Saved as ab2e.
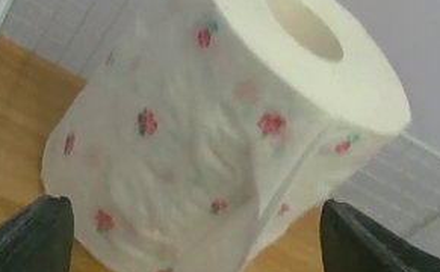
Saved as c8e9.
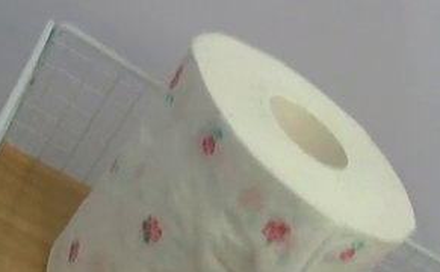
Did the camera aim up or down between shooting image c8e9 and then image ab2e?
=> down
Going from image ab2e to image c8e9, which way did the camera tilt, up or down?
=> up
